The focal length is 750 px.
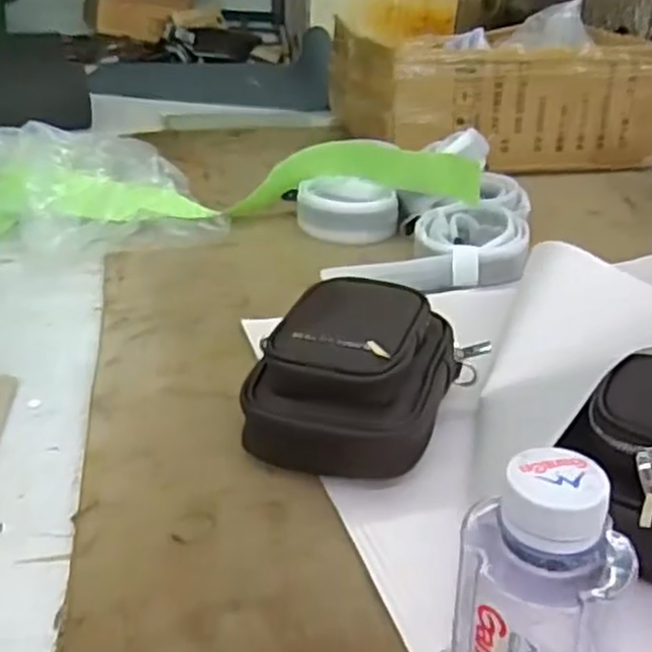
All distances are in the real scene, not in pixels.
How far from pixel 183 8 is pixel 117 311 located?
1.686 metres

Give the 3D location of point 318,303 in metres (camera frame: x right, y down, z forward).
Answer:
(-0.005, -0.016, 0.535)

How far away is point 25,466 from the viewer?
1.714 ft

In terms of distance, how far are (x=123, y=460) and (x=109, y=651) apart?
0.508ft

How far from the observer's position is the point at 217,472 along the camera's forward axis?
0.501 m

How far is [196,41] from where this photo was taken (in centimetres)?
201.5

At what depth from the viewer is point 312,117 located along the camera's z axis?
129.6cm

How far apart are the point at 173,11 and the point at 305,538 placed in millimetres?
1998

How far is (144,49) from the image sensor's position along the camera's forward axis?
2004mm

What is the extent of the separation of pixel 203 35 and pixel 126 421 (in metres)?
1.722

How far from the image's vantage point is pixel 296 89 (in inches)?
59.58

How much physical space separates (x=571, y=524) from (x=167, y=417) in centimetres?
38.1

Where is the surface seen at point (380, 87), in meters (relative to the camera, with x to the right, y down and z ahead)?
(0.074, -0.324, 1.020)

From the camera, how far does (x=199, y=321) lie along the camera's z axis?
2.217 feet

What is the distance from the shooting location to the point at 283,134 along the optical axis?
3.969ft

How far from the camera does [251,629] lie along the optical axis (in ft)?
1.291

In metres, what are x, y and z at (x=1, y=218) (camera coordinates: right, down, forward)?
(-0.359, -0.118, 0.832)

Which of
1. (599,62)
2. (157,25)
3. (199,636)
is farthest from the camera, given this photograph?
(157,25)

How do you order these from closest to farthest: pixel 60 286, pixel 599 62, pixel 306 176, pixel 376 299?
pixel 376 299, pixel 60 286, pixel 306 176, pixel 599 62

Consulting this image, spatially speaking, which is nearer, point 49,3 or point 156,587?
point 156,587

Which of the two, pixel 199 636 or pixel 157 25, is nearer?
pixel 199 636

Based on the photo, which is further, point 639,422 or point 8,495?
point 8,495

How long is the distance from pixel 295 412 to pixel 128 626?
158mm
